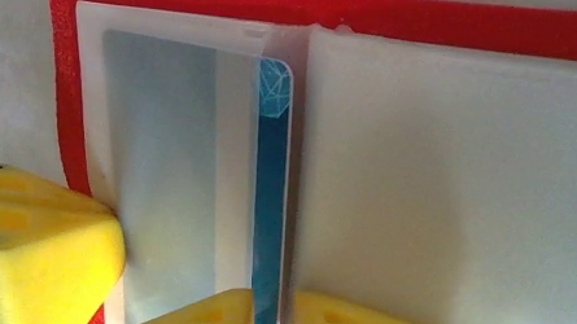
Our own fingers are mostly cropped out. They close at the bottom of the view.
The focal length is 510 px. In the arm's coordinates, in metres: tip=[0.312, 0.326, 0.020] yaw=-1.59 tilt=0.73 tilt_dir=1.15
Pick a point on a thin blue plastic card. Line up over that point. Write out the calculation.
Thin blue plastic card: at (272, 182)
Where the gripper would land: (280, 313)
Offset right in the picture ≈ -0.001 m
Offset up in the picture ≈ 0.025 m
Picture right, in the arm's axes = (cos(yaw), sin(yaw)) = (cos(-1.59), sin(-1.59)) = (-0.019, -1.000)
Picture up, in the arm's axes = (-sin(yaw), cos(yaw)) = (1.000, -0.019)
Move = offset right × picture right + offset up × picture up = -0.001 × (-0.019, -1.000) + 0.025 × (1.000, -0.019) = (0.025, 0.001) m
New position = tip + move = (0.312, 0.326) + (0.025, 0.001) = (0.337, 0.327) m
Length of the move = √(0.025² + 0.001²) = 0.025 m
Lined up before the move (within 0.02 m)? 0.025 ≥ 0.02, so no
